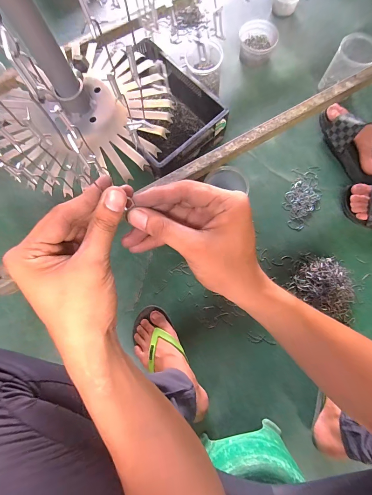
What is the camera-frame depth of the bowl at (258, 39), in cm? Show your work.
Opposite edges: (257, 19), (257, 65)
Real span across the line of sight ≈ 14.4 cm
Span in the image = 65 - 19 = 46 px
Focal length ≈ 260 px
Distance = focal length · real span / span in the image = 260 · 14.4 / 46 = 81.4 cm
